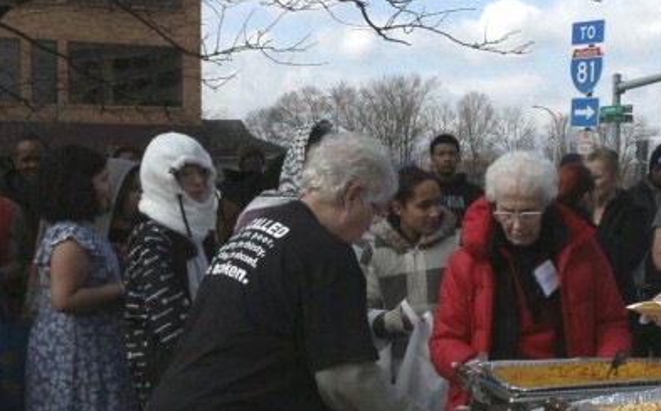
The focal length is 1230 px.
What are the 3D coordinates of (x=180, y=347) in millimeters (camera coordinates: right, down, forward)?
(-356, 340, 2943)

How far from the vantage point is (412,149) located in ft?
133

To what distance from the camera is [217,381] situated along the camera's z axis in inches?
110

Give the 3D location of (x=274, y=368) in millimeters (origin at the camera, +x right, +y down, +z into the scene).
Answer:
(-125, 367, 2771)

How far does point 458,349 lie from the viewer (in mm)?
3704

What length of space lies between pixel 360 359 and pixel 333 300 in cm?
14

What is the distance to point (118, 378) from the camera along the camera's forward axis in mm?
4642

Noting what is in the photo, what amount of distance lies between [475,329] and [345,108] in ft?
111

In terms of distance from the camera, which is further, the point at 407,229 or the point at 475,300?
the point at 407,229

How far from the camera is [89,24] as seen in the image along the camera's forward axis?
82.9 ft

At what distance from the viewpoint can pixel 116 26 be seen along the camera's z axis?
14546mm

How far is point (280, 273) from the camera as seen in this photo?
2.74 metres

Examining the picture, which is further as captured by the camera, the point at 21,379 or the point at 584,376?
the point at 21,379

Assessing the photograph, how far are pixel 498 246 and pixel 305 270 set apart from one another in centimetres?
118

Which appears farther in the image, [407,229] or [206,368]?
[407,229]

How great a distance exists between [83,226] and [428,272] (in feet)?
4.18

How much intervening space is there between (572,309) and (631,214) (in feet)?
12.7

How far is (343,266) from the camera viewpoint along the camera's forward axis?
273cm

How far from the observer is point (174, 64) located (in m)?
8.59

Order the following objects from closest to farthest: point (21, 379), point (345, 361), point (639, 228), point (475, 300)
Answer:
point (345, 361) < point (475, 300) < point (21, 379) < point (639, 228)

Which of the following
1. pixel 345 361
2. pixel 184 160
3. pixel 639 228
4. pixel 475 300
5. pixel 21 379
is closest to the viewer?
pixel 345 361

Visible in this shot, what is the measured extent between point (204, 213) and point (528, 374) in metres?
1.93

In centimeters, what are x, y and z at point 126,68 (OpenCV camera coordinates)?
(-128, -86, 793)
